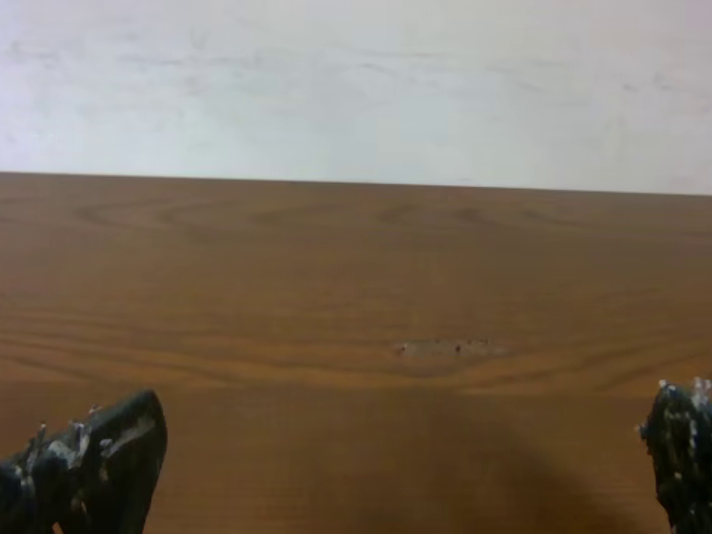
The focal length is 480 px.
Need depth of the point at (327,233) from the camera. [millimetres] 509mm.
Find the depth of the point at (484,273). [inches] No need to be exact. 17in.
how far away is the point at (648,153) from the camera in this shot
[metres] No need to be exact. 0.57m.
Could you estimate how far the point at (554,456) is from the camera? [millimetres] 276mm.
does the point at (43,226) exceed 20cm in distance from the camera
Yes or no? Yes.
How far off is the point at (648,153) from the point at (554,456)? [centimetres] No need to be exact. 46cm.
